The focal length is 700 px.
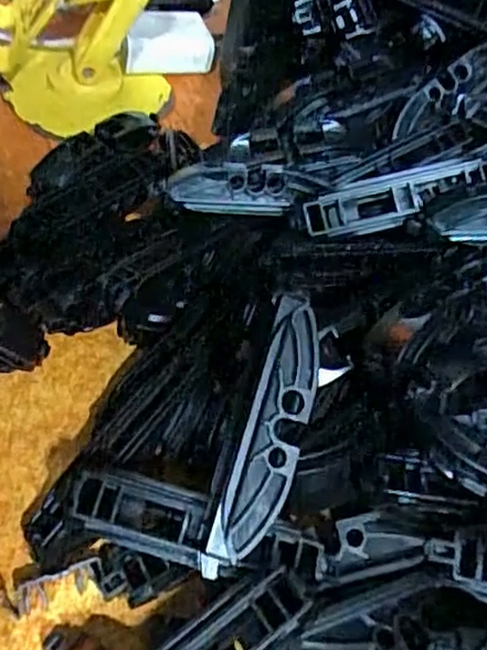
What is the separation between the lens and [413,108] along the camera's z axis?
1.052ft

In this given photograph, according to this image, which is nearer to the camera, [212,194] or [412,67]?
[212,194]

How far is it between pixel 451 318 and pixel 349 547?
7.8 cm

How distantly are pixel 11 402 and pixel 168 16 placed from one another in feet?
0.870

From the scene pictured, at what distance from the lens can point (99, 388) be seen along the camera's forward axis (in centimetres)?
27.5

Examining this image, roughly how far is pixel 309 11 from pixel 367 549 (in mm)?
233

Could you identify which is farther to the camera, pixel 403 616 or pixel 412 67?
pixel 412 67

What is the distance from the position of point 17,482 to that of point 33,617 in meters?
0.043

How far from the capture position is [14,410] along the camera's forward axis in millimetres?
264

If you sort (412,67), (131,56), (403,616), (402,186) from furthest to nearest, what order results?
(131,56) → (412,67) → (402,186) → (403,616)

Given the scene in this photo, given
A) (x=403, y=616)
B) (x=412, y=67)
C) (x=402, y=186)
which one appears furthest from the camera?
(x=412, y=67)

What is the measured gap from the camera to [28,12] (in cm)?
33.8

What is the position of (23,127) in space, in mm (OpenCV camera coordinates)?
(-115, -104, 353)

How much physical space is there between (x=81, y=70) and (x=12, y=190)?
92mm

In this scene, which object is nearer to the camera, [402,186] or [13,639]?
[13,639]

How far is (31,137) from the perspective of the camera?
0.348m

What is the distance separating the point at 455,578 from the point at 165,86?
0.302m

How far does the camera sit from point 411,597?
0.714ft

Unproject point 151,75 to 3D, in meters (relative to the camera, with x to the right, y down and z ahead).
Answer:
(-0.054, -0.148, 0.398)

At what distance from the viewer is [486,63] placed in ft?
1.047

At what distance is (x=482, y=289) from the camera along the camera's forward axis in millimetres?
229

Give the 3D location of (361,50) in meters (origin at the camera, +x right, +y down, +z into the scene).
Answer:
(0.055, -0.128, 0.316)

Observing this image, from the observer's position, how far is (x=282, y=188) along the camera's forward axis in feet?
0.943
